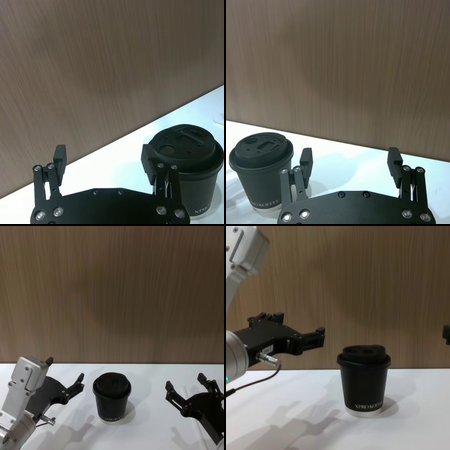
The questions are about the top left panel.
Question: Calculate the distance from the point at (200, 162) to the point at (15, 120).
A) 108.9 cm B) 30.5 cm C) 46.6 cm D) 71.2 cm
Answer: B)

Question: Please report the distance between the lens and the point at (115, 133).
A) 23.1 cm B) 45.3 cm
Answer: B)

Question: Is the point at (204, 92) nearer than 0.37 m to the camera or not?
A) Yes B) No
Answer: B)

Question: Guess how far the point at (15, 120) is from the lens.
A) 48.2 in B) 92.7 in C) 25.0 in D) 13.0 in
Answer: D)

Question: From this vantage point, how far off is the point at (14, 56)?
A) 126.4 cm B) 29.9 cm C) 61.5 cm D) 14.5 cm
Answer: B)

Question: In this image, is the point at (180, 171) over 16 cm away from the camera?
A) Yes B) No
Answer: A)

